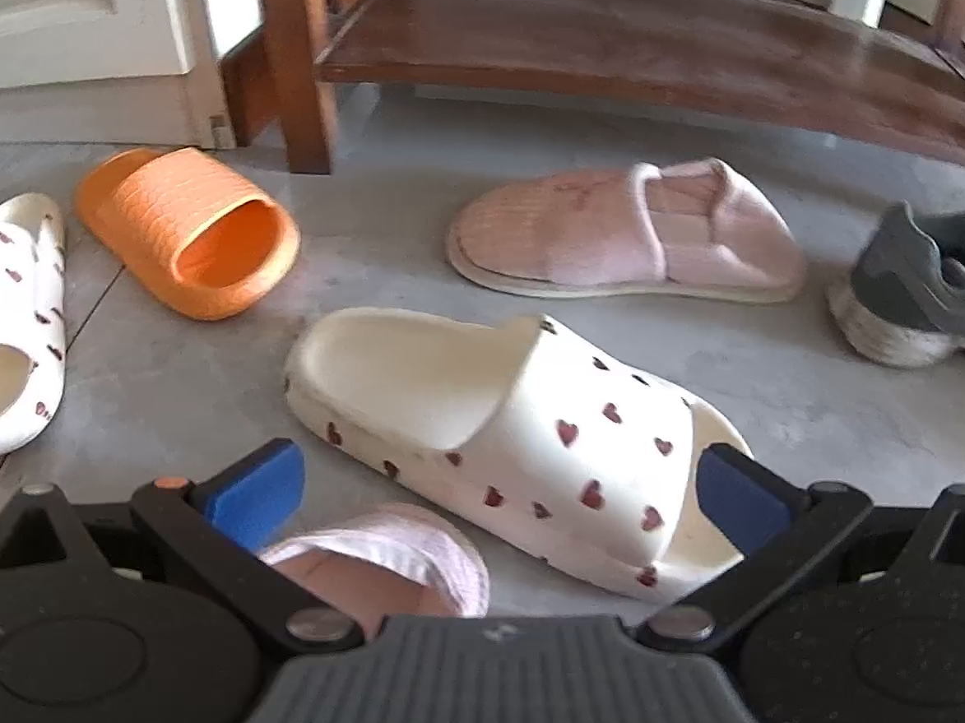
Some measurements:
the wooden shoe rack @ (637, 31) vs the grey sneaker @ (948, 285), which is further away The wooden shoe rack
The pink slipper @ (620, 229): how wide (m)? 0.081 metres
